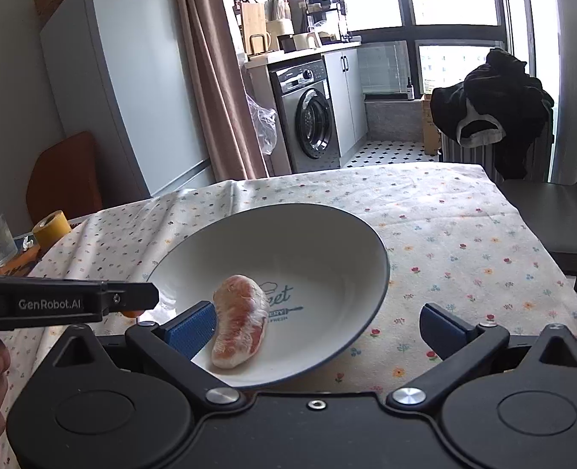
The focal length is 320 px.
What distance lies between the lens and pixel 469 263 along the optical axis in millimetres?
234

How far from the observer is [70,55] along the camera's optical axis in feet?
2.574

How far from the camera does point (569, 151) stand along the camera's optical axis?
723 mm

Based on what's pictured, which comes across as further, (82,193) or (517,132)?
(82,193)

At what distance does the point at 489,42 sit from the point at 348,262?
2.489m

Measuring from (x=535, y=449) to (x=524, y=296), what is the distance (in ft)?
0.690

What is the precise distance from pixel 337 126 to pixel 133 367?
7.064ft

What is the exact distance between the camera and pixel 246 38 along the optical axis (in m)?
1.353

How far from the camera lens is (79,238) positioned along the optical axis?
0.455 m

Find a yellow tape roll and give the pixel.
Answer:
(52, 228)

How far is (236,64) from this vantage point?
1.100 metres

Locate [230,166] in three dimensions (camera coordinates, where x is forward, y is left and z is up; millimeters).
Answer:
(1220, 233, 267)

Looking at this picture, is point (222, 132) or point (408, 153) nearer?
point (222, 132)

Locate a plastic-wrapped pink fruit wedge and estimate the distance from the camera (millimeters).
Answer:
[239,320], 204 millimeters

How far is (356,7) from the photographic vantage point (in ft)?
6.851

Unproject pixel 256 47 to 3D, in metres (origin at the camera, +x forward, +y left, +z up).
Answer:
(1.438, 0.181, 0.962)

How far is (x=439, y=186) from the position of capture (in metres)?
0.350

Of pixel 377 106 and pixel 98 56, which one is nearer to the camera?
pixel 98 56

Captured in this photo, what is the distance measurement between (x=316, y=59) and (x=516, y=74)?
1264 mm
